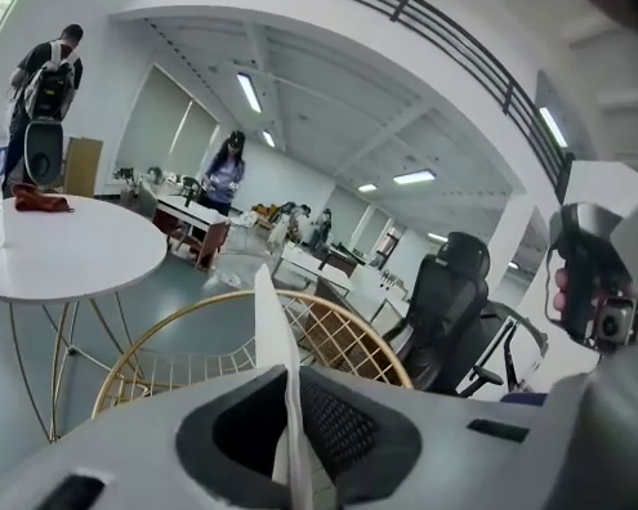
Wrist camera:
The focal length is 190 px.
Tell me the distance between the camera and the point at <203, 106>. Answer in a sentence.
It's 3.61 meters away.

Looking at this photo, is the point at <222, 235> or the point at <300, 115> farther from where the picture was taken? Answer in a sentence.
The point at <300, 115> sits farther back.

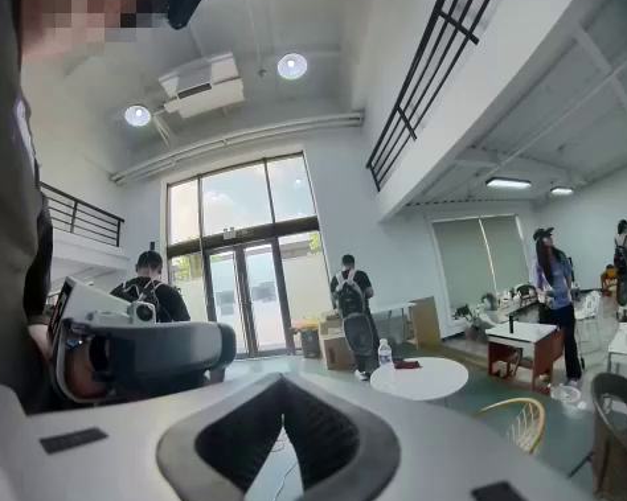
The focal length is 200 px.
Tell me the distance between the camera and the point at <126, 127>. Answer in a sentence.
It's 3.20 meters away.

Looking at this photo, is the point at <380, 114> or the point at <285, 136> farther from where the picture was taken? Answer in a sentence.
The point at <285, 136> sits farther back.

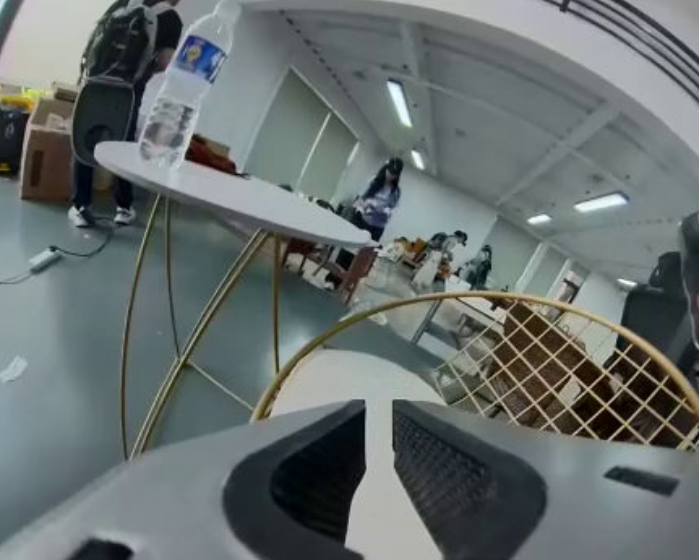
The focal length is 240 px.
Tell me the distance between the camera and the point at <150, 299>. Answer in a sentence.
It's 0.93 meters away.

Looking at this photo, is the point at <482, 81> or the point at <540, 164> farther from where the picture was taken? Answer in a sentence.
The point at <540, 164> sits farther back.

